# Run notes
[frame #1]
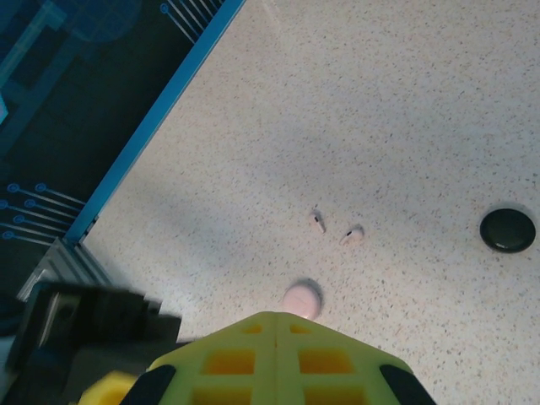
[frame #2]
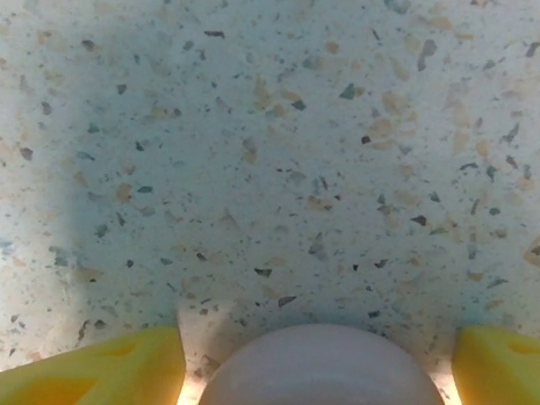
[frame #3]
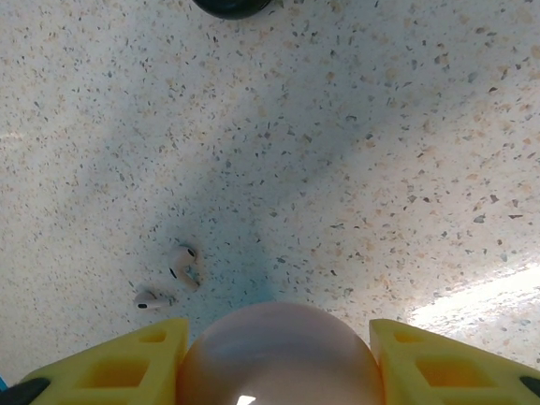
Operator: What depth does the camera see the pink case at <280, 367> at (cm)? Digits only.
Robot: 7.6
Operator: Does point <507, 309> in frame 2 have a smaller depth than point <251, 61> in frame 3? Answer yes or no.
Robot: Yes
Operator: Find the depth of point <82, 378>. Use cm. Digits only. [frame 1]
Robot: 10.7
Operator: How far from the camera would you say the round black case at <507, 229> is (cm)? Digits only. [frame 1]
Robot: 34.6
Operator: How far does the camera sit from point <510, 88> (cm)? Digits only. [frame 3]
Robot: 12.3
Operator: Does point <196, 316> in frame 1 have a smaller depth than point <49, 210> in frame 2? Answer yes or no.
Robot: No
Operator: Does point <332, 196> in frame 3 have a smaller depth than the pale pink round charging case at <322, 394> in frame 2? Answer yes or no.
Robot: No
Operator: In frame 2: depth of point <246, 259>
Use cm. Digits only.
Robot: 8.8
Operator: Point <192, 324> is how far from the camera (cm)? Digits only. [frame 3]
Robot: 25.5
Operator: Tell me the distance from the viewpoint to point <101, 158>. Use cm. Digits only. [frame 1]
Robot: 70.0
